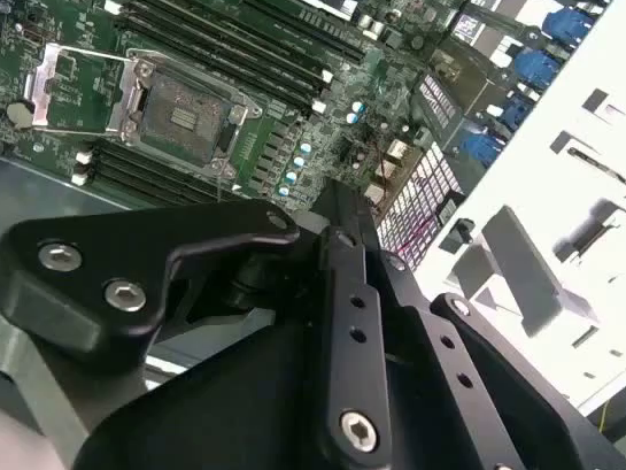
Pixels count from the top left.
**Question:** Is pixel (400, 387) located more distant from the camera compared to pixel (329, 61)?
A) No B) Yes
**Answer:** A) No

**Question:** Verify: pixel (39, 126) has smaller depth from the camera than pixel (618, 232).
A) No B) Yes
**Answer:** B) Yes

**Question:** I want to know how far pixel (555, 456) is from the camera.
A) 1in B) 3in C) 2in
**Answer:** B) 3in

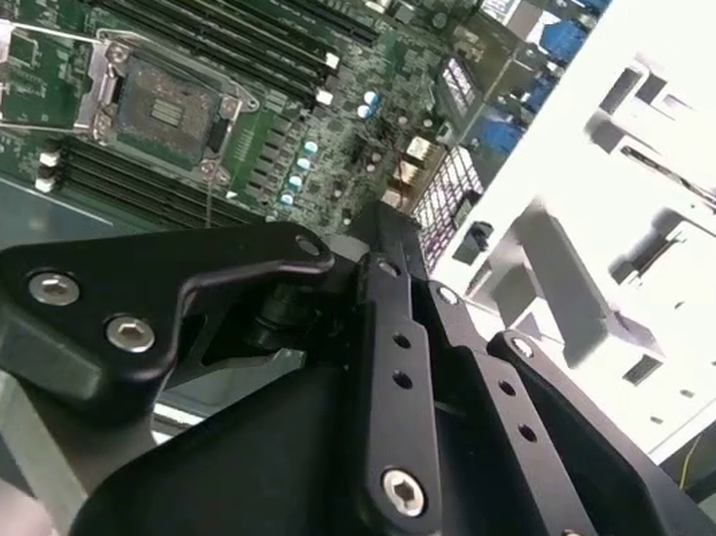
**Question:** Is pixel (399, 281) located more distant from the camera compared to pixel (595, 453)?
A) No B) Yes
**Answer:** B) Yes

**Question:** Verify: pixel (499, 31) has smaller depth from the camera than pixel (6, 452).
A) Yes B) No
**Answer:** B) No

**Question:** I want to know how far pixel (15, 200) is from the camera.
A) 14in B) 6in
**Answer:** A) 14in

